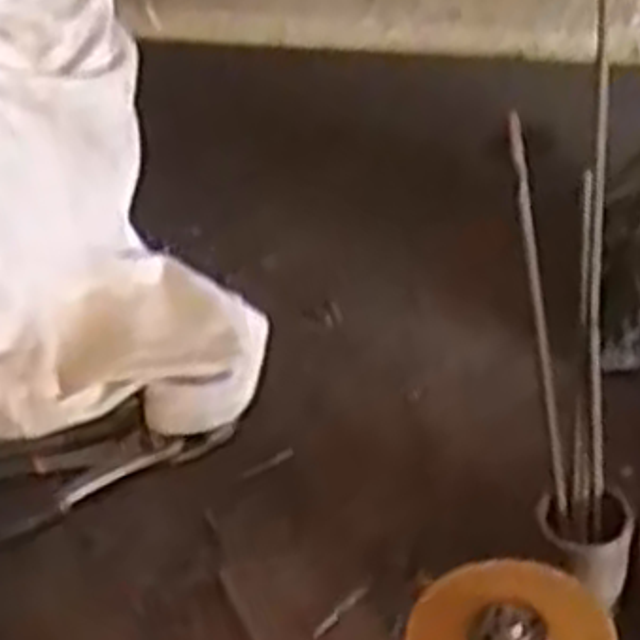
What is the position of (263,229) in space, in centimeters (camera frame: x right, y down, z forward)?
(-3.3, -5.3, 78.7)

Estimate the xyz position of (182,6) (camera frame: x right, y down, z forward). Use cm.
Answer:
(-10.0, -22.8, 99.2)

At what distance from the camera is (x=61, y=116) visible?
26.71 inches

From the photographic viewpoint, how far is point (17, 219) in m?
0.703

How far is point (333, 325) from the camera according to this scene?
0.747 meters

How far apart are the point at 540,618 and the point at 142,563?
9.03 inches

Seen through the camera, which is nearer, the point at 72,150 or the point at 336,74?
the point at 72,150

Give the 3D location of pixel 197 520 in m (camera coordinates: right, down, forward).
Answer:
(-0.061, 0.099, 0.650)

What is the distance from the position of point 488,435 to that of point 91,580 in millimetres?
225

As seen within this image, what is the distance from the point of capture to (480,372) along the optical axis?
0.732 meters

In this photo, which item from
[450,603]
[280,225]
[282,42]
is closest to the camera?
[450,603]

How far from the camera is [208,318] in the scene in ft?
2.304

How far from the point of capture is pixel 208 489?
66.6 cm

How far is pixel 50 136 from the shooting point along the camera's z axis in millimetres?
680

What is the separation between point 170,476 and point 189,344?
73 mm

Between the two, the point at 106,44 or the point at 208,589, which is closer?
the point at 208,589

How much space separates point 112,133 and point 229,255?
119 millimetres

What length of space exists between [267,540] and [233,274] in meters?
0.194

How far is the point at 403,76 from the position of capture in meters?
0.923

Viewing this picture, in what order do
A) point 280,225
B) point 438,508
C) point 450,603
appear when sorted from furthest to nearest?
point 280,225, point 438,508, point 450,603

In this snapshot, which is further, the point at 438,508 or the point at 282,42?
the point at 282,42

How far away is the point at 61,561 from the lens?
25.47 inches

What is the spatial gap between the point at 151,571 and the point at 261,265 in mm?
206
